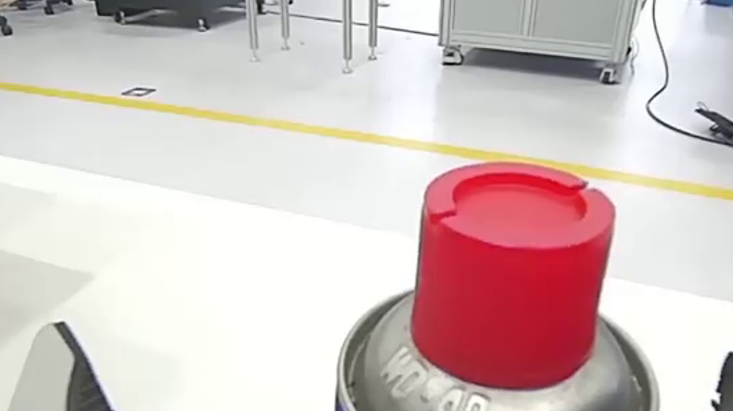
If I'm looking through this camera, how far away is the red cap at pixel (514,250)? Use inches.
3.9 inches.
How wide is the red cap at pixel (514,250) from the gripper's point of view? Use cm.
3.1 centimeters.
